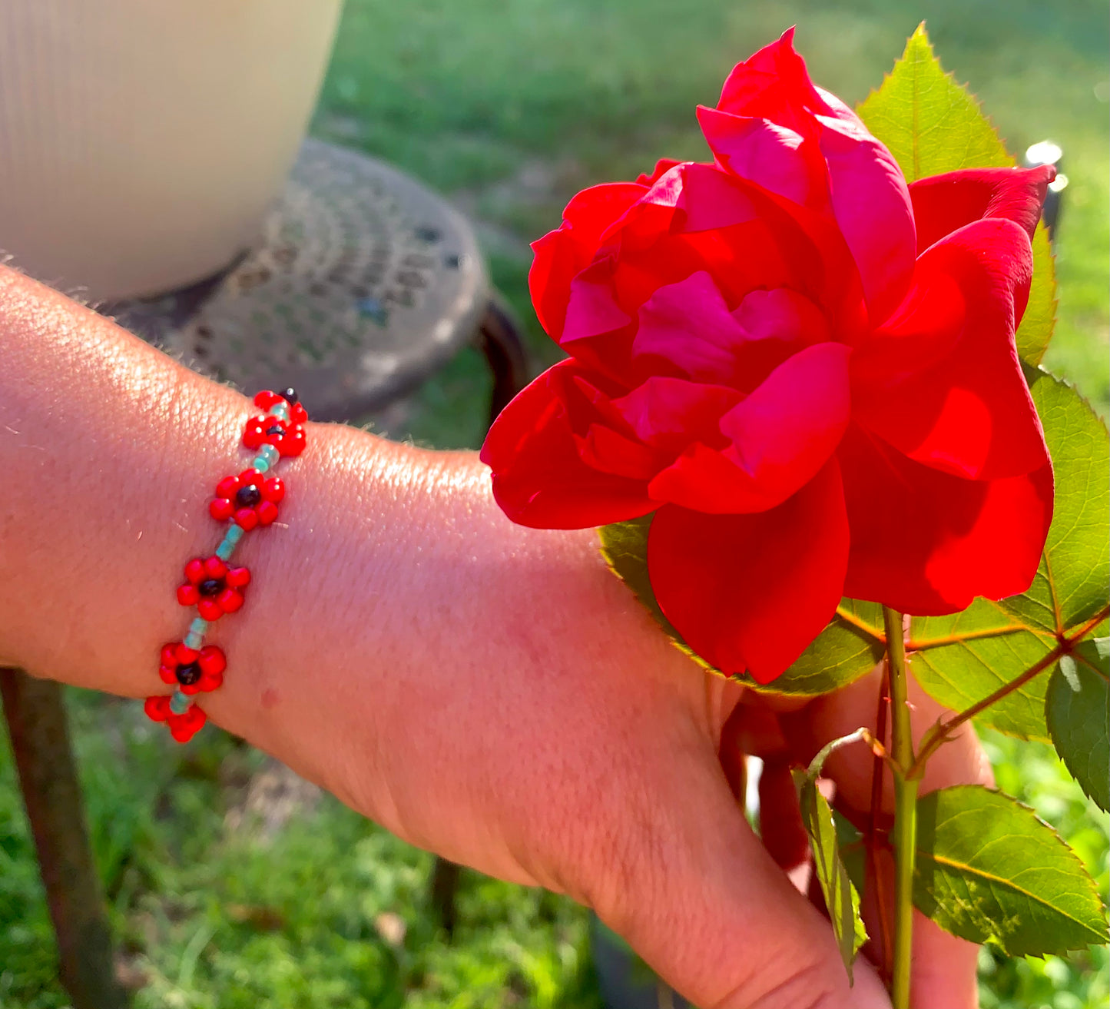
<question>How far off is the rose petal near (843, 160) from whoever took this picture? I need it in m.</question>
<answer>0.211 meters</answer>
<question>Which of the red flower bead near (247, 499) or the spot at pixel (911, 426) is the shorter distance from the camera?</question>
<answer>The spot at pixel (911, 426)</answer>
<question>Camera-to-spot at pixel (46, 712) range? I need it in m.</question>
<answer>0.323 meters</answer>
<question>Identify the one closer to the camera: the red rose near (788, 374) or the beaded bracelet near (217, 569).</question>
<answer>The red rose</answer>
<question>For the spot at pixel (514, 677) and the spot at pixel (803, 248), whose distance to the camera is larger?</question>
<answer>The spot at pixel (514, 677)</answer>
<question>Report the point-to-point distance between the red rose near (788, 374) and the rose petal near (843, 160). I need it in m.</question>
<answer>0.030 meters</answer>
